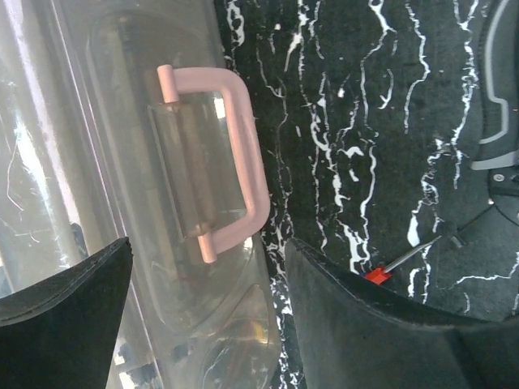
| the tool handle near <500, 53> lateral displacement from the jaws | Right by 163 mm. |
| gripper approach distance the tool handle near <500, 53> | 94 mm. |
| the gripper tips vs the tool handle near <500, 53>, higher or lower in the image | Lower. |
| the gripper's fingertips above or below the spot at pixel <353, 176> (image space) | Below. |
